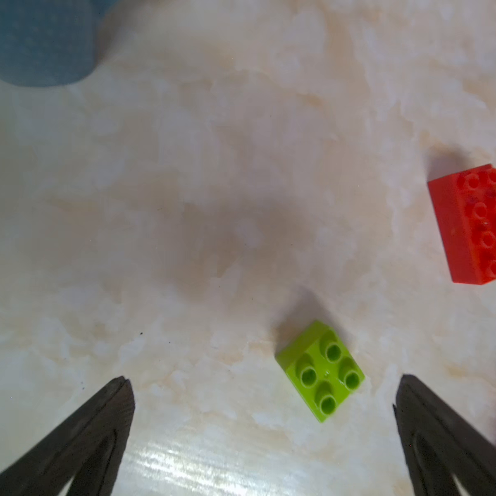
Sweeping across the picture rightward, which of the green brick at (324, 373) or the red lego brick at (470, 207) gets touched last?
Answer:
the red lego brick
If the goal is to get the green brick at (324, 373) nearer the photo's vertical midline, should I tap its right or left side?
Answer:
right
